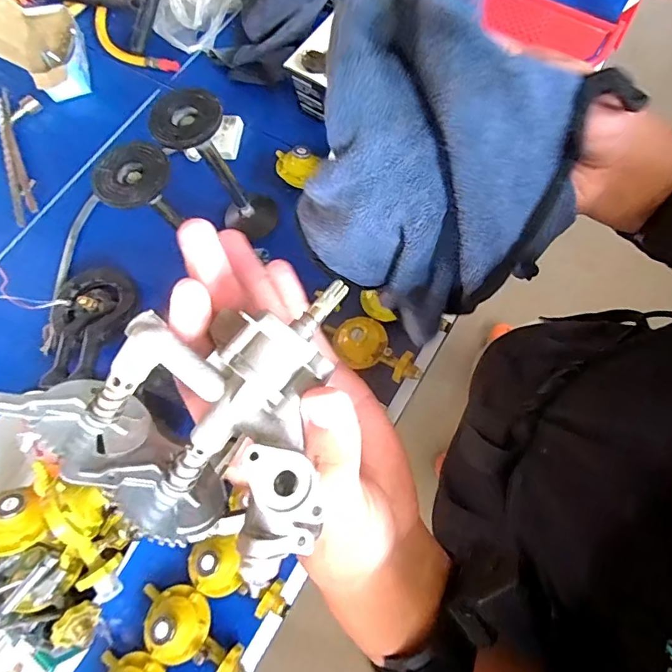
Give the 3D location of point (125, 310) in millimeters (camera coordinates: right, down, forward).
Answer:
(-337, -46, 830)

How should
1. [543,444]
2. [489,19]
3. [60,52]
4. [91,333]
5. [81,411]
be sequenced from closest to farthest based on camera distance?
1. [81,411]
2. [543,444]
3. [91,333]
4. [489,19]
5. [60,52]

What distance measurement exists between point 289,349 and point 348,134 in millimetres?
86

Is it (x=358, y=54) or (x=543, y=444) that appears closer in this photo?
(x=358, y=54)

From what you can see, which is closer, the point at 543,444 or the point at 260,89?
the point at 543,444

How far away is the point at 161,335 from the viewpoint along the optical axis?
18.8 centimetres

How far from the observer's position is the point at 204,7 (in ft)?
3.269

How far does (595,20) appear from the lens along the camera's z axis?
32.80 inches

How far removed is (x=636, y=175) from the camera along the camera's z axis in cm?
24.0

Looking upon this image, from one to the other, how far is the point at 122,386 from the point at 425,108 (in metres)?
0.153

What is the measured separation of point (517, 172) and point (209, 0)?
1.107m

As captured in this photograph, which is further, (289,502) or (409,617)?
(409,617)

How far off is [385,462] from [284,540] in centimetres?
8.6

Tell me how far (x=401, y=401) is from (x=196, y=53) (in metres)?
0.839

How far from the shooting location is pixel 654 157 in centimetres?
23.8

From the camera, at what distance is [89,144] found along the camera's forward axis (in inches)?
40.62

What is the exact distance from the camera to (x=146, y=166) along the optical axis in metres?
0.606

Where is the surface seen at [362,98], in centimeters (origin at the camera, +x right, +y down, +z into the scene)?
(1.0, -8.9, 17.0)

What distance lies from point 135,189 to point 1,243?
594mm

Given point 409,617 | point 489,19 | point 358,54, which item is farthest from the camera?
point 489,19

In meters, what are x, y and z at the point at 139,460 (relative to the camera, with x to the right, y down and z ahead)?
(-0.072, 0.045, 0.195)

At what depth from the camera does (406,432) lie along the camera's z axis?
1416 mm

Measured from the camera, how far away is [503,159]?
6.44 inches
